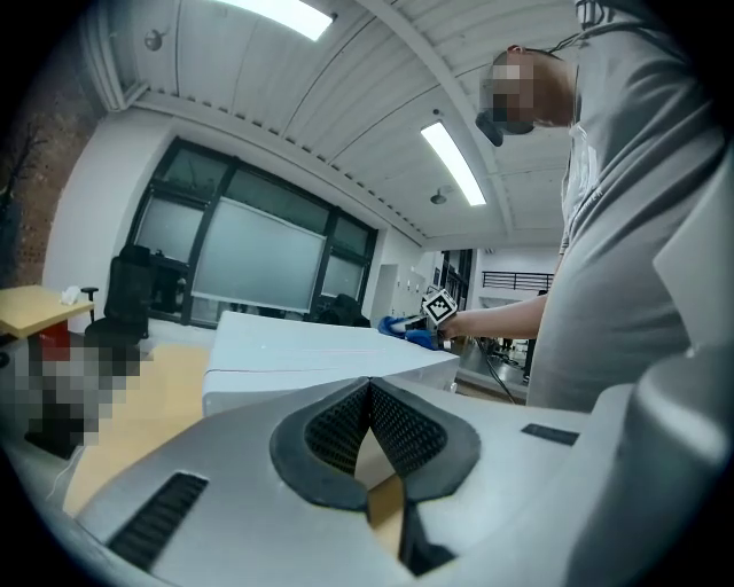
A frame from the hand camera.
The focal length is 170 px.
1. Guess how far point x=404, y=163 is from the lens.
The camera is 1.862 m from point x=404, y=163.
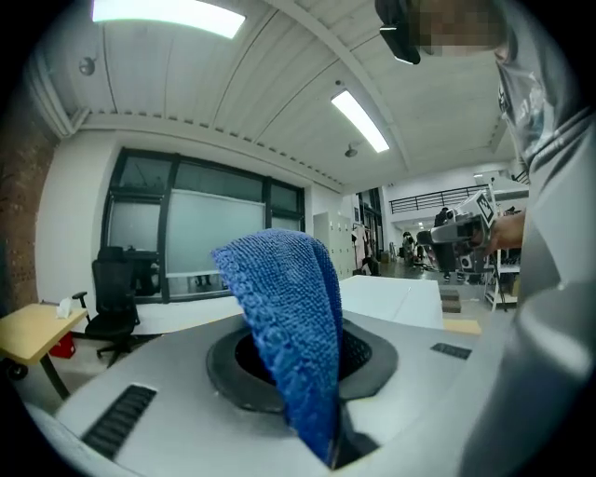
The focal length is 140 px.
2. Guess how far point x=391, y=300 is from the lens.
The camera is 0.250 m from point x=391, y=300.
